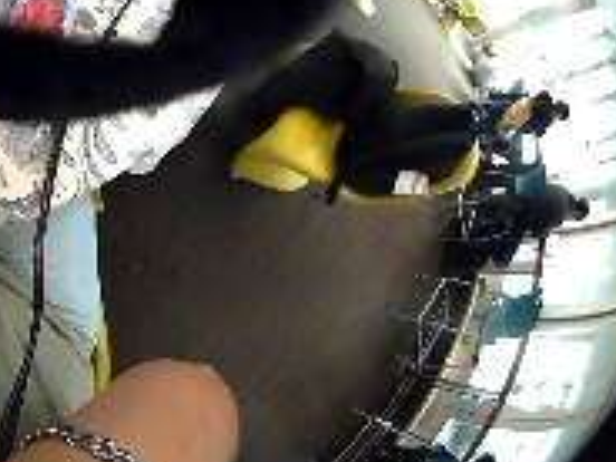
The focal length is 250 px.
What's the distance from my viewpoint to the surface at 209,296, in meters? About 1.00 meters from the camera.
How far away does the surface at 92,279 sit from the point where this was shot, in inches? Maybe 14 inches.
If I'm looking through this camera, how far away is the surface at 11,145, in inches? The depth is 5 inches.
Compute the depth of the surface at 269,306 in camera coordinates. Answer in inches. It's about 45 inches away.
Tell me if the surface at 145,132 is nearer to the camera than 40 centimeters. Yep.
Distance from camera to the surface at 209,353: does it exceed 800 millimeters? Yep.
